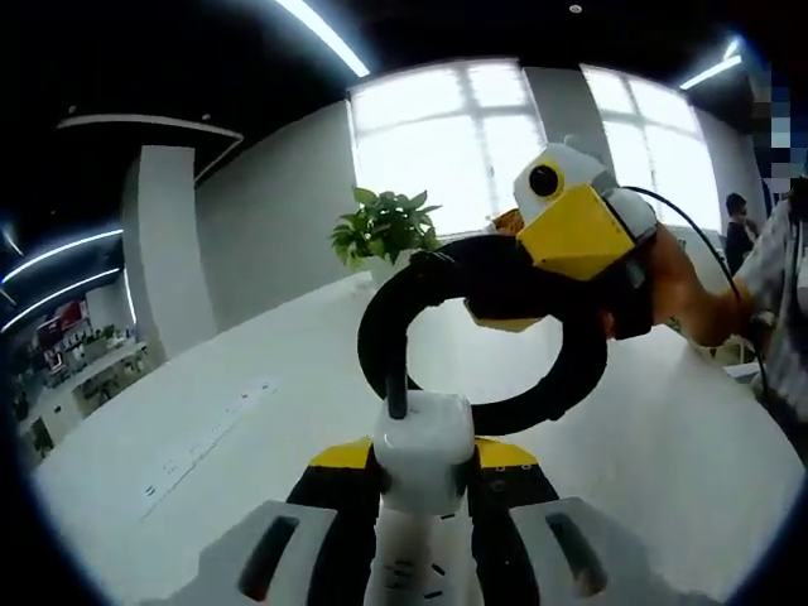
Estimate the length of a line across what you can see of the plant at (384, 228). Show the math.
Real size ~ 34.3 cm
Edge pixels: (336, 227), (435, 230)
Size in the image = sqrt((435 - 336)**2 + (230 - 227)**2) = 99 px
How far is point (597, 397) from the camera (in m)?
0.197
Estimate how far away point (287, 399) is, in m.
0.283
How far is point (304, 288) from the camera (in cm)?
259.3
